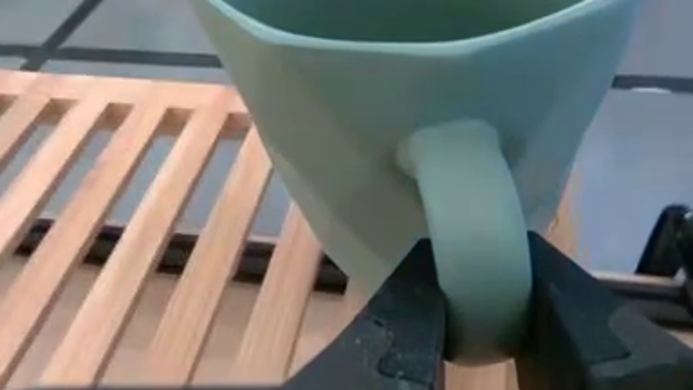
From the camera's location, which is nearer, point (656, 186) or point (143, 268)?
point (143, 268)

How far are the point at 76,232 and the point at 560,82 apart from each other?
178 mm

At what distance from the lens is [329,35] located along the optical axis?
5.98 inches

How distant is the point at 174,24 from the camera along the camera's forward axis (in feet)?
7.166

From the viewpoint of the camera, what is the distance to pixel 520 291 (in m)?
0.082

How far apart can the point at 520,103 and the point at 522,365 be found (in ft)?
0.132

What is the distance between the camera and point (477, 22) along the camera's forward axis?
152 mm

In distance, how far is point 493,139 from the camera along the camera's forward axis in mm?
90

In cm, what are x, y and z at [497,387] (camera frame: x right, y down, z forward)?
(4.2, 5.3, 16.0)

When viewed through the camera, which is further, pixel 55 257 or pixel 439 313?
pixel 55 257

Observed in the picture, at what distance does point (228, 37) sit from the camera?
9.5 cm

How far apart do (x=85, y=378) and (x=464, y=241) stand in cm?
13.8

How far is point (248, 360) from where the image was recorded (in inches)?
6.73

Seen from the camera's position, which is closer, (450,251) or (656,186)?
(450,251)

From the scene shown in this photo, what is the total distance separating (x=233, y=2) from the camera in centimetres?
12.2

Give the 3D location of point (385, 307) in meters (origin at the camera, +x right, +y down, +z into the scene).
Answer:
(0.005, 0.014, 0.076)

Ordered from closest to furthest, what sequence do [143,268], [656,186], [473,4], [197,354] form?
[473,4] → [197,354] → [143,268] → [656,186]

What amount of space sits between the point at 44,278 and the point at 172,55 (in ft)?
6.542

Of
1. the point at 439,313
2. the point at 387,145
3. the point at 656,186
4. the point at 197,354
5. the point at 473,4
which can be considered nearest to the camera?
the point at 439,313

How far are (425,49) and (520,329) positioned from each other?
0.140 ft

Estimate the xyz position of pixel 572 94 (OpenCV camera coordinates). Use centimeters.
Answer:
(3.8, -1.7, 9.5)

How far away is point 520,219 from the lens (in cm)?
8.5

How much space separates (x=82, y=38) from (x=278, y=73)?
7.716 feet
